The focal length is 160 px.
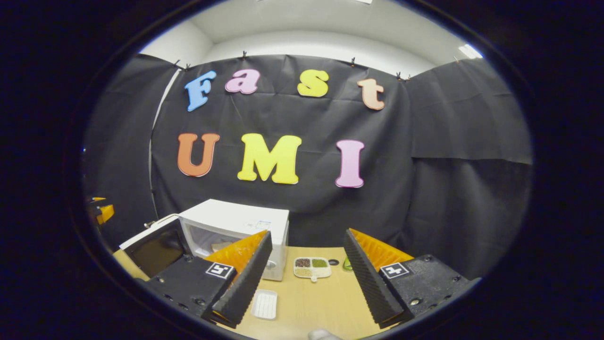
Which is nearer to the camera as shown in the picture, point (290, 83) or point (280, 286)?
point (280, 286)

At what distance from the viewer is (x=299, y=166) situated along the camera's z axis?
82.0cm

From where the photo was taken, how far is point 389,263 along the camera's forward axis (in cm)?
7.6

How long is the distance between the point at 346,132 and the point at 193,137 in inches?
36.70

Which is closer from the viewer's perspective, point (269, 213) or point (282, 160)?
point (269, 213)

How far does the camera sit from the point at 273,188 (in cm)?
81.7

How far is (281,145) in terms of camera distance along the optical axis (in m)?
0.816

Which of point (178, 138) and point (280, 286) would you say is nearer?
point (280, 286)

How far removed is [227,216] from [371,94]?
1090 millimetres

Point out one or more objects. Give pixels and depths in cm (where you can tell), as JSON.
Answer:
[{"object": "small tray", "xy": [264, 304]}, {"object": "divided dish", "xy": [311, 267], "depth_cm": 53.5}]

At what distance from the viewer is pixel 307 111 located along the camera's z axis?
2.606 feet

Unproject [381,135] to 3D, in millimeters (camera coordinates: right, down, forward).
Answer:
(455, -260, 785)

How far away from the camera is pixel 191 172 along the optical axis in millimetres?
759

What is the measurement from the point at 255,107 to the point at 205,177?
549mm

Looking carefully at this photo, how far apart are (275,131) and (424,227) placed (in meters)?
1.091

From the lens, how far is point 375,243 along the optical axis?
0.107m

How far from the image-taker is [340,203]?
32.30 inches

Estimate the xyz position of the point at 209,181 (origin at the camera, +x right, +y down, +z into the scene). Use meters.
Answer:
(-0.559, 0.050, 0.772)
